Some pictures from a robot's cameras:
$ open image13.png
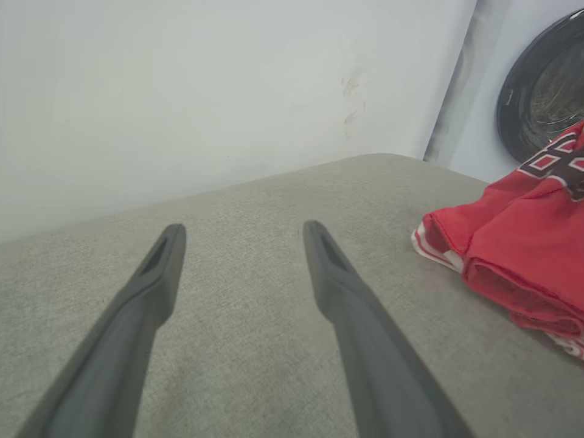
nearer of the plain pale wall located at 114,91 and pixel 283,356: pixel 283,356
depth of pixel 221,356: 0.18 meters
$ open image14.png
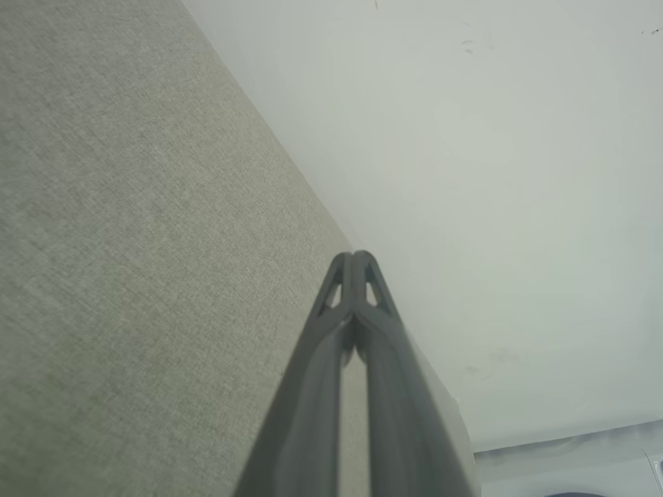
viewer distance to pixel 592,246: 0.61 meters
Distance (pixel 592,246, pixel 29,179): 0.79 meters
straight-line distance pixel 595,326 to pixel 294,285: 0.81 meters
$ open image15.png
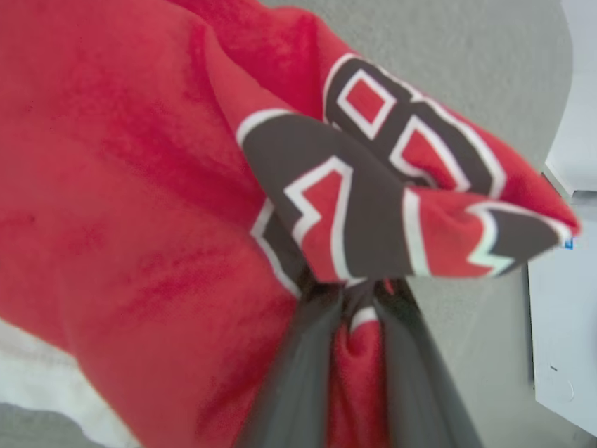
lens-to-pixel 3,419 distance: 0.15 meters
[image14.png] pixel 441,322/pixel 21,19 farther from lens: pixel 441,322
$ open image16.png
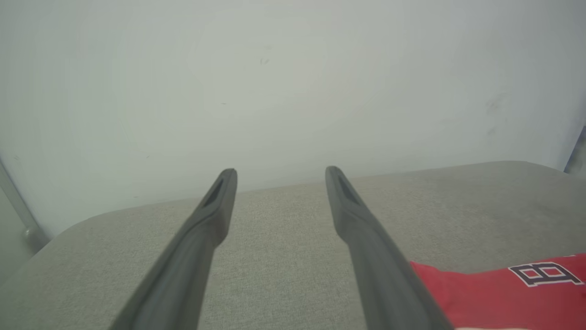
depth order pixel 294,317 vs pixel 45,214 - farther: pixel 45,214
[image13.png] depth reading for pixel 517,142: 1.13 meters
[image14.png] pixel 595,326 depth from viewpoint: 0.73 meters
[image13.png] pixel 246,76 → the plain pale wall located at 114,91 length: 0.23 meters
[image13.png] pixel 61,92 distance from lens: 0.36 meters
